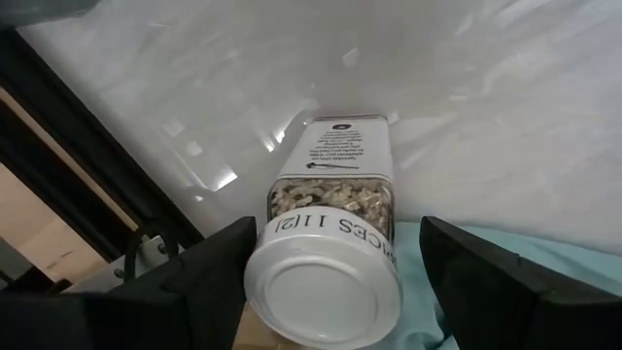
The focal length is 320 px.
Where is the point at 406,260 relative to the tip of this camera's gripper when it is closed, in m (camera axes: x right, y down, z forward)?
(0.045, 0.029, 0.077)

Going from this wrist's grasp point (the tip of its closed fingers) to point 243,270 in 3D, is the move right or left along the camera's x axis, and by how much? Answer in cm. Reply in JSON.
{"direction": "left", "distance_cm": 3.0}

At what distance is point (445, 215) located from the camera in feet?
0.63

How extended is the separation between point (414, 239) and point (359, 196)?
108mm

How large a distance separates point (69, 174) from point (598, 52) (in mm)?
319

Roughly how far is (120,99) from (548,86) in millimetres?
239

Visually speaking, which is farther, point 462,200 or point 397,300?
point 462,200

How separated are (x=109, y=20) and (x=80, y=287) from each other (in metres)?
0.21

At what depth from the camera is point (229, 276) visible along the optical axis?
8.1 cm

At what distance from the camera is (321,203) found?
0.10m

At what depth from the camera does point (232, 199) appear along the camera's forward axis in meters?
0.22

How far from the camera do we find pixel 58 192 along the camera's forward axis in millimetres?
222

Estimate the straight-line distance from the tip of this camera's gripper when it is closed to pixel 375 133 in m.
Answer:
0.05

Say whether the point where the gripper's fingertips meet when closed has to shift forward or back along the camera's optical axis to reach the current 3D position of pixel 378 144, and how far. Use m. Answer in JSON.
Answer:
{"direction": "forward", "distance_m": 0.020}

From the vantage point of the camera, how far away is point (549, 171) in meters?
0.17

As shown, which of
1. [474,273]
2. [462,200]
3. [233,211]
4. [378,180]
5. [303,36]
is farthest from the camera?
[233,211]

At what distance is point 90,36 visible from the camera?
18.1 cm

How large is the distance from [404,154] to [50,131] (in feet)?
0.71

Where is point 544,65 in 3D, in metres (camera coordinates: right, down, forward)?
(0.109, -0.053, 0.146)

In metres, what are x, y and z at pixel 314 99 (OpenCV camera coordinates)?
(0.001, -0.043, 0.174)

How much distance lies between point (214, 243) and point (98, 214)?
19.8 cm

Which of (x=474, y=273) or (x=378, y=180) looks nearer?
(x=474, y=273)

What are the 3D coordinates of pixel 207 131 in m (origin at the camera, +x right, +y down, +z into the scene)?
(-0.066, -0.029, 0.195)

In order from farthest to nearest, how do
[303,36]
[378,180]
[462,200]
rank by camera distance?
[462,200] → [303,36] → [378,180]

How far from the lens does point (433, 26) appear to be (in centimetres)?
14.8

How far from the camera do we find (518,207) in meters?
0.18

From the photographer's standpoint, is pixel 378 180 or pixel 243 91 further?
pixel 243 91
